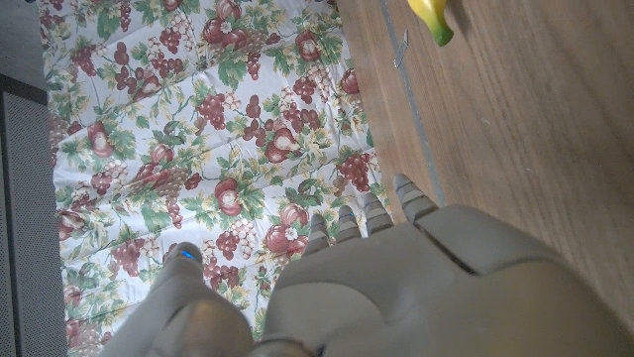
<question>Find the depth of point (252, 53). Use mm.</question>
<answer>593 millimeters</answer>
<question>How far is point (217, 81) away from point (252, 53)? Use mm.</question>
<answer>117 millimeters</answer>
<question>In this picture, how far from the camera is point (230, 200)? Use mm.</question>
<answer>532 millimeters</answer>
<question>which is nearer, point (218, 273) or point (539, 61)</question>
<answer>point (539, 61)</answer>
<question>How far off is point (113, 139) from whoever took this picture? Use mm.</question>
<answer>612 millimeters</answer>
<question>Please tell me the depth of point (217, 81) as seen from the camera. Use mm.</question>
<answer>593 millimeters</answer>
